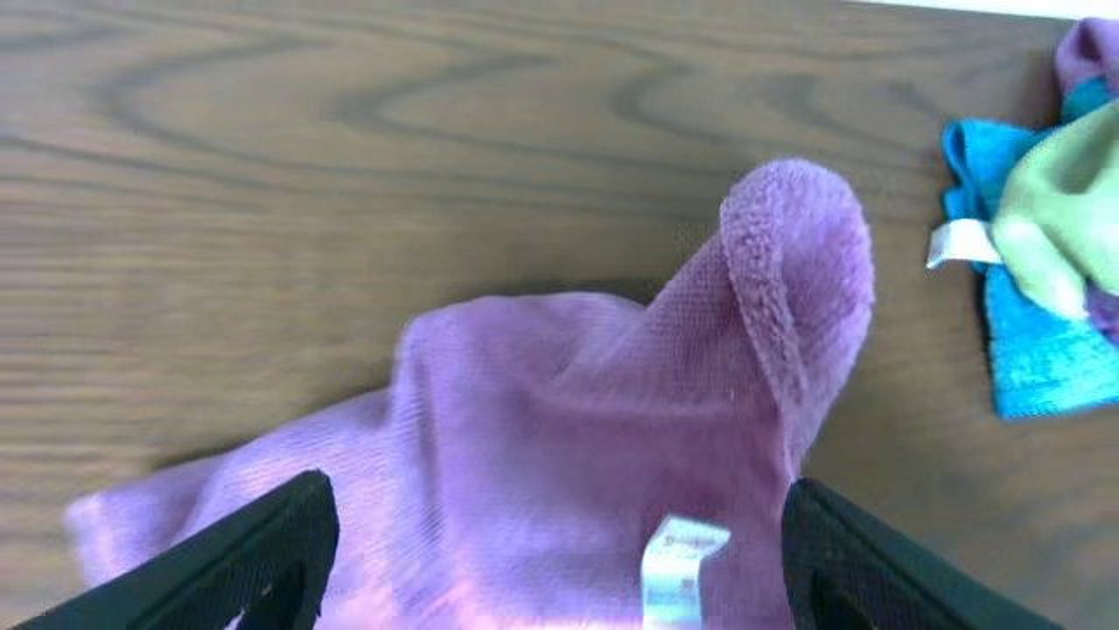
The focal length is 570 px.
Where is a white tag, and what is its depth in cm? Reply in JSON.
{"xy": [679, 560], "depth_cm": 17.7}
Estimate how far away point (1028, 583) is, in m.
0.227
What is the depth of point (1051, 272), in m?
0.247
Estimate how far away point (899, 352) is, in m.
0.259
